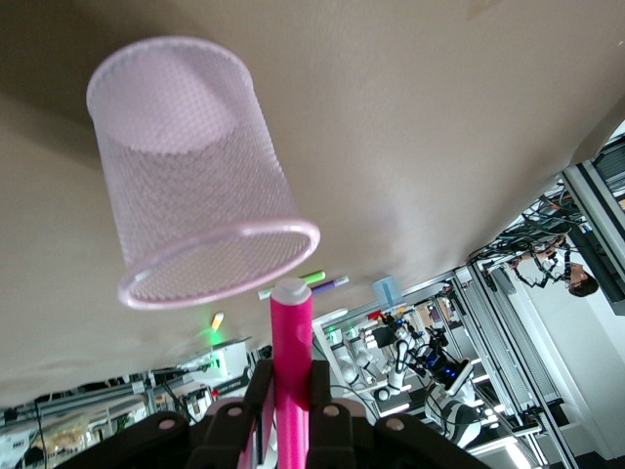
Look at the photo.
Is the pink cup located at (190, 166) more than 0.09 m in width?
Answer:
No
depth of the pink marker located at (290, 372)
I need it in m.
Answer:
Roughly 0.144 m
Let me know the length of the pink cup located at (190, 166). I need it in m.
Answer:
Roughly 0.126 m
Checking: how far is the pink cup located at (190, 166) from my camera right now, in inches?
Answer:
Roughly 5.4 in
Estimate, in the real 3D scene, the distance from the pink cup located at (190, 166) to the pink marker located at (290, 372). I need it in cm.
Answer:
Roughly 8.5 cm
